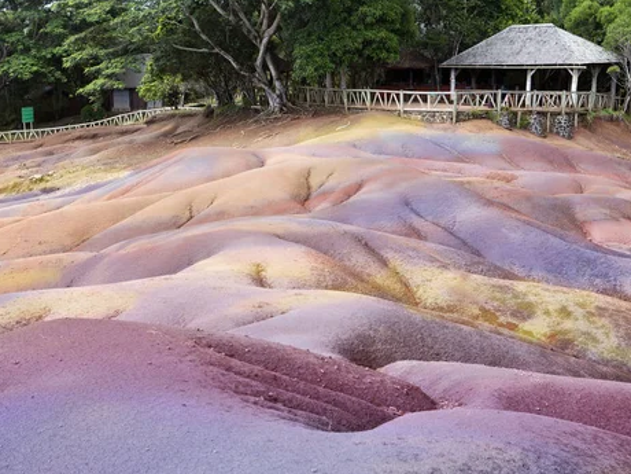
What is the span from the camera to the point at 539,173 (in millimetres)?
31506

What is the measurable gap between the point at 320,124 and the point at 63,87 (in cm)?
3366

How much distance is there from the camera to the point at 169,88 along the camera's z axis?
62.2m

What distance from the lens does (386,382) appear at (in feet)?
35.7

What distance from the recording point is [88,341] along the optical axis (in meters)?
10.8

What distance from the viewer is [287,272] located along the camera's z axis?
1818 cm

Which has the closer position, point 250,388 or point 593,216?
point 250,388

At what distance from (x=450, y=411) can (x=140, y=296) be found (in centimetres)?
838

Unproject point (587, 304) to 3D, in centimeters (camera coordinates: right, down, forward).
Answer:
(670, 165, 1841)

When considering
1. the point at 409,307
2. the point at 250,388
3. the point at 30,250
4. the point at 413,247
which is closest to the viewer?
the point at 250,388

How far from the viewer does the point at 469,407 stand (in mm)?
9836

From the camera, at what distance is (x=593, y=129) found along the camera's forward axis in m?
44.2

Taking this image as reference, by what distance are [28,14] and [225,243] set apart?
44903 millimetres

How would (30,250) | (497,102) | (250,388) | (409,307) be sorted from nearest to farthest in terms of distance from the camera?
(250,388) → (409,307) → (30,250) → (497,102)

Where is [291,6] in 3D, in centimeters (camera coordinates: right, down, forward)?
(-130, -1257, 4121)

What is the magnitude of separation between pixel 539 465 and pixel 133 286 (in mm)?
11091

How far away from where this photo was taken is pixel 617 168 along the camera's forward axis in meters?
36.1

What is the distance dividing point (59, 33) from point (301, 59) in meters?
23.8

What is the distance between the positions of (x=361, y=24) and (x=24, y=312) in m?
32.0

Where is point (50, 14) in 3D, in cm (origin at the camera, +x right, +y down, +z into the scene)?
(-2040, -1709, 5852)

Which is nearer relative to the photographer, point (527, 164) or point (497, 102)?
point (527, 164)

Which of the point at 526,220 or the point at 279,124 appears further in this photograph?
the point at 279,124

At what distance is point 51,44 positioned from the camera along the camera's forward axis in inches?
2309
